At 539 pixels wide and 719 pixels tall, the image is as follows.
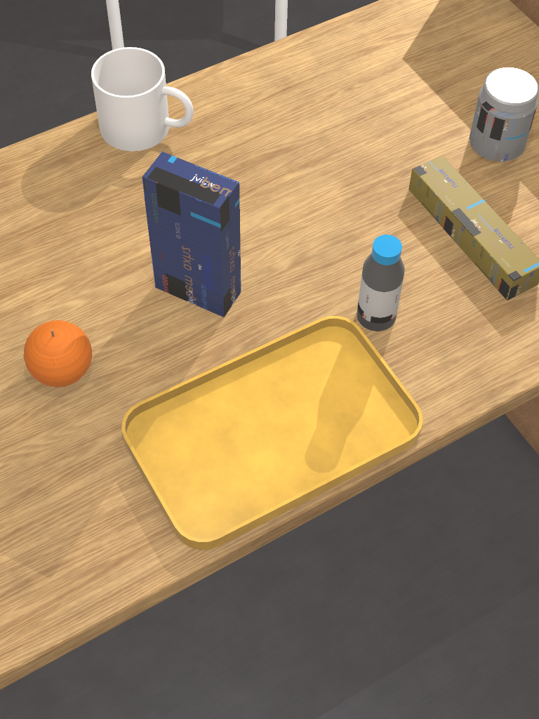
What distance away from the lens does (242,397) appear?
3.818ft

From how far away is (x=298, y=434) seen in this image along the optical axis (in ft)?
3.739

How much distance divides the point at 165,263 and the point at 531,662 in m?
1.018

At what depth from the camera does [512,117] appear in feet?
4.244

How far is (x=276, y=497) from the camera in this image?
109.9 centimetres

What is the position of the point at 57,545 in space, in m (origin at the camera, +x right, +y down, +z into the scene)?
(-0.206, 0.180, 1.071)

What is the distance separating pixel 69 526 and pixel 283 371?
279 millimetres

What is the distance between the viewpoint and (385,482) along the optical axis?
1.992 meters

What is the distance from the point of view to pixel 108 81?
53.61 inches

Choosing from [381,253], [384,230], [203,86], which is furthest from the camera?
[203,86]

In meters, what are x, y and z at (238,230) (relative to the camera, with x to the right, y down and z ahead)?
(-0.032, -0.135, 1.151)

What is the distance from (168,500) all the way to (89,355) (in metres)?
0.177

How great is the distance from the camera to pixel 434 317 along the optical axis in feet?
4.031

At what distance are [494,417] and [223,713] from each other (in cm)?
82.6

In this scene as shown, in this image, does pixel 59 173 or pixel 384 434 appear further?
pixel 59 173

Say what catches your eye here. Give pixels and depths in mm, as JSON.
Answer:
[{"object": "tray", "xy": [269, 430], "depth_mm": 1141}, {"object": "mug", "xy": [138, 111], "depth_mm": 1311}]

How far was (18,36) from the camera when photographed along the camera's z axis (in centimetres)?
264.2
